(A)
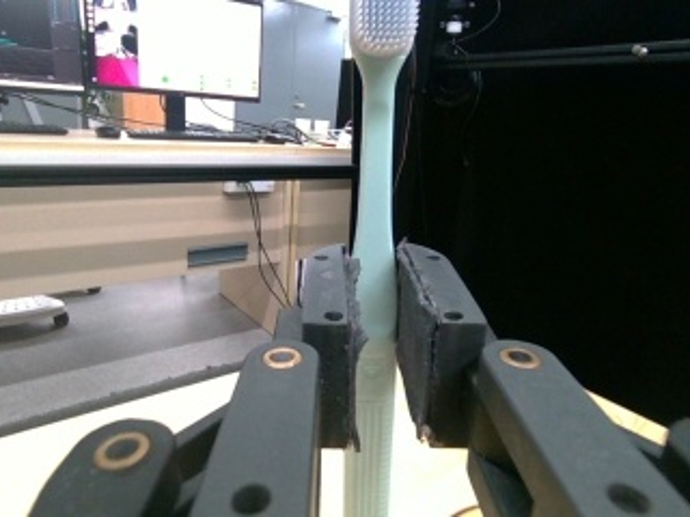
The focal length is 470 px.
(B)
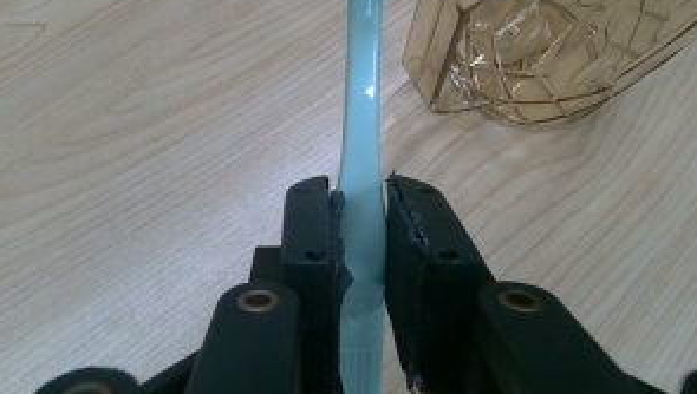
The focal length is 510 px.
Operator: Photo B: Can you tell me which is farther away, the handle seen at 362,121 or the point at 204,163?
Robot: The point at 204,163.
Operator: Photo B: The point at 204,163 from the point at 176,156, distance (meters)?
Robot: 0.01 m.
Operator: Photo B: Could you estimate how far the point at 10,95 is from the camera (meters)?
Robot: 0.19 m.
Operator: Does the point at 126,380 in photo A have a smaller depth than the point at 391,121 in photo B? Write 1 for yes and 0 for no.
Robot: 0
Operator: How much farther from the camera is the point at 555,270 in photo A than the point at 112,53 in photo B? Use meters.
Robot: 1.05 m.
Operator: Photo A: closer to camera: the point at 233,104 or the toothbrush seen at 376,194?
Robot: The toothbrush seen at 376,194.
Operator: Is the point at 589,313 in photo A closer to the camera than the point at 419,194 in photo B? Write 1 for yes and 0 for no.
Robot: 0
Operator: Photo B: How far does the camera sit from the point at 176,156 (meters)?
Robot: 0.19 m.
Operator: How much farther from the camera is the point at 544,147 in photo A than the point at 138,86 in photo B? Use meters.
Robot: 1.05 m.
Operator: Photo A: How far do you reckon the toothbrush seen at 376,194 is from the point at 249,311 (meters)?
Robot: 1.95 m.
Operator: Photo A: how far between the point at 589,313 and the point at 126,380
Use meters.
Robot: 1.36 m.
